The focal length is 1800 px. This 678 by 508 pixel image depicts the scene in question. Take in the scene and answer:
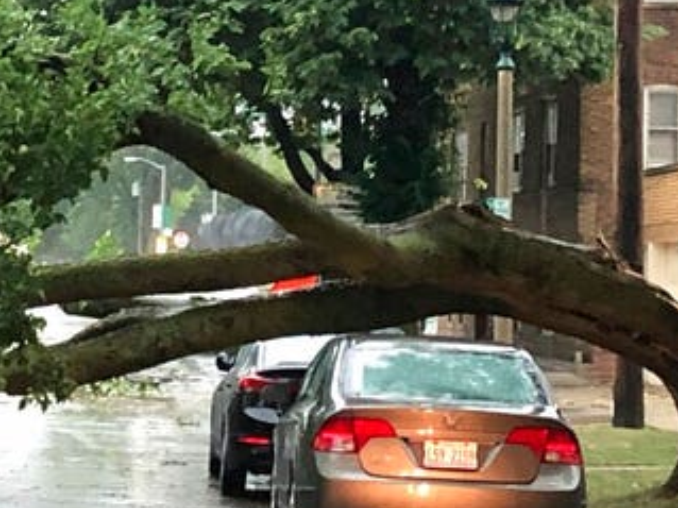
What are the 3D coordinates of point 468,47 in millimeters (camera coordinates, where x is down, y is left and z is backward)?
(-3485, -2191, -30461)

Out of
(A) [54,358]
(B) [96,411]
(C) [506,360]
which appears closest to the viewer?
(A) [54,358]

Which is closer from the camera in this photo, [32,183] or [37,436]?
[32,183]

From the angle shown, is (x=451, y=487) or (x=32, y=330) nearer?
(x=32, y=330)

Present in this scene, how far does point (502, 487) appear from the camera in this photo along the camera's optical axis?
438 inches

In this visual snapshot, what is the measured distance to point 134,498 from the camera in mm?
15752

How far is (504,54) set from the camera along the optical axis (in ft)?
77.8

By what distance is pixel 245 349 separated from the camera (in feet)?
57.4

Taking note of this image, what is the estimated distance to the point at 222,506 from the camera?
1539 centimetres

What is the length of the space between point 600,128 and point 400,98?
5.48m

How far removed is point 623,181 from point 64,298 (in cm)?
956

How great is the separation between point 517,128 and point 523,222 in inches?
88.0

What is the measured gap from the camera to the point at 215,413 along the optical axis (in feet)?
57.9

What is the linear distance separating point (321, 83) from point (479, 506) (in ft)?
63.1

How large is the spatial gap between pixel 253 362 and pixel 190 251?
413cm

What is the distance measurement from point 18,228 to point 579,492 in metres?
4.05

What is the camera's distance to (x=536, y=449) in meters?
11.2

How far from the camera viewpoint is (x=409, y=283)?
12.5m

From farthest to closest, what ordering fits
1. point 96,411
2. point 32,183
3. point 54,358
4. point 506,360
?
point 96,411 → point 506,360 → point 54,358 → point 32,183

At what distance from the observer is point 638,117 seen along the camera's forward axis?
786 inches

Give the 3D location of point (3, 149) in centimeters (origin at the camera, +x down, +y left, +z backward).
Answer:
(-50, 162, -864)

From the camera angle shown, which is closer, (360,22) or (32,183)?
(32,183)

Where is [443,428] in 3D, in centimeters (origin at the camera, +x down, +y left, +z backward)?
(108, -64, -1112)
